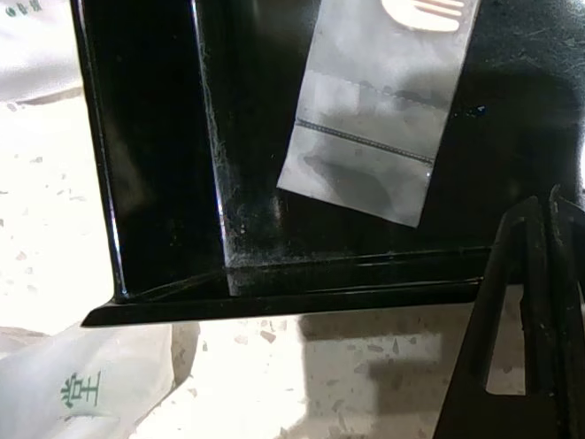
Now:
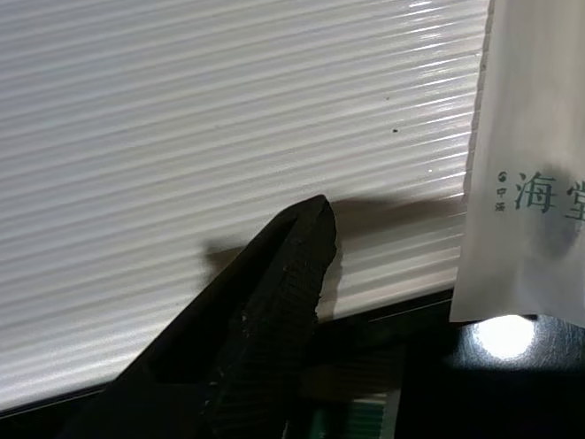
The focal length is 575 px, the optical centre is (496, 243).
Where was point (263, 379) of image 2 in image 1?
on the gripper
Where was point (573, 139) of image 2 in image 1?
out of view
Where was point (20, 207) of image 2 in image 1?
out of view
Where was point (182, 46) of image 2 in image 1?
out of view
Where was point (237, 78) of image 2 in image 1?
out of view
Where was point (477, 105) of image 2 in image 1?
out of view
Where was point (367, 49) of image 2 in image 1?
out of view
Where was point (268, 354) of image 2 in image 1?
on the gripper
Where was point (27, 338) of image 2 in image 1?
out of view
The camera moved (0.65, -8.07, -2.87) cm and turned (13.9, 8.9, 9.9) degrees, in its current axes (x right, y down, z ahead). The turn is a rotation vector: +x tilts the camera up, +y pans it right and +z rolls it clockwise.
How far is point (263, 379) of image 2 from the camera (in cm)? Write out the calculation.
In image 1: it moves with the camera, so can't triangulate
Estimated depth ≈ 9.6 cm
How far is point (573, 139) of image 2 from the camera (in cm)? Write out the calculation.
In image 1: out of view, so can't triangulate
Estimated depth ≈ 13.4 cm
